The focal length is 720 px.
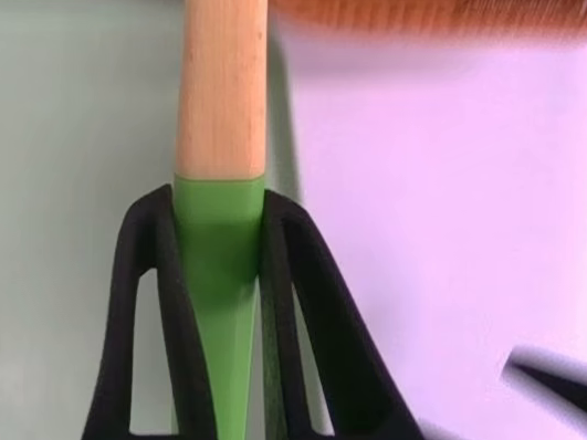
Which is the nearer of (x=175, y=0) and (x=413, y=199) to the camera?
(x=175, y=0)

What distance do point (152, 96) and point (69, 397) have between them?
0.148 m

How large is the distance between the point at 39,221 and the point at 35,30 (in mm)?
85

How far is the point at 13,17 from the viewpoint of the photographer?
294 millimetres

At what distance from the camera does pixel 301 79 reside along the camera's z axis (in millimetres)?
415

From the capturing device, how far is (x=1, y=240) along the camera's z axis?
0.287 m

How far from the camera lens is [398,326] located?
469 millimetres

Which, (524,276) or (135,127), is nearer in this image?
(135,127)

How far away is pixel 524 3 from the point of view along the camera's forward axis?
479mm

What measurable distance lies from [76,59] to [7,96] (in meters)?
0.040

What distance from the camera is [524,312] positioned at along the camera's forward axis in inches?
22.34

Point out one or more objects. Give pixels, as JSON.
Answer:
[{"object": "fork", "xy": [221, 113]}]

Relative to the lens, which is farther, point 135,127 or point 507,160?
point 507,160

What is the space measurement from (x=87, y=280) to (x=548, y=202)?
1.310 ft

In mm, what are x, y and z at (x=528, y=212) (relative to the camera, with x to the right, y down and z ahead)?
(170, -5, 574)

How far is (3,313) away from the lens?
11.31 inches

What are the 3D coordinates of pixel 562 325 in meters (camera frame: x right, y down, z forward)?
(0.204, 0.082, 0.604)

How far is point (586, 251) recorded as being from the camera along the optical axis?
24.90 inches
